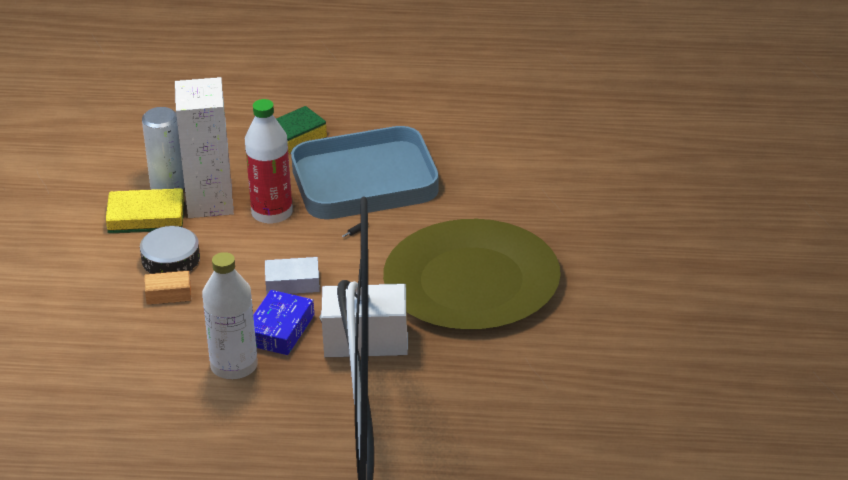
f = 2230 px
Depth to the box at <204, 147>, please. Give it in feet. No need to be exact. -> 11
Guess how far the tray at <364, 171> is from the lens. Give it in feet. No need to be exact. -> 11
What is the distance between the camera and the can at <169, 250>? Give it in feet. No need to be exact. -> 11
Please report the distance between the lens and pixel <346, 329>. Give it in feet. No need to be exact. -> 10
